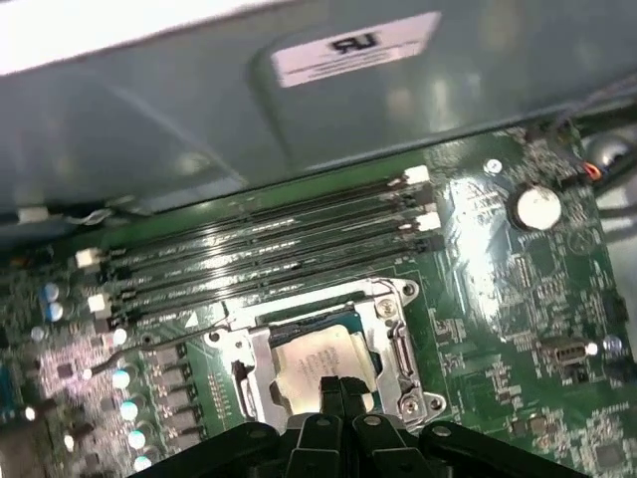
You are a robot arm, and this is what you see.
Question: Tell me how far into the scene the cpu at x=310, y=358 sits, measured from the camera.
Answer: It's about 17.8cm away.

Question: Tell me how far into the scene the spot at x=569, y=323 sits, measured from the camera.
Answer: It's about 18.6cm away.

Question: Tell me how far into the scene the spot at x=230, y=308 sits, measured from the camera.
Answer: It's about 18.6cm away.

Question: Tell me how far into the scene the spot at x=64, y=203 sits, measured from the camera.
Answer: It's about 14.8cm away.

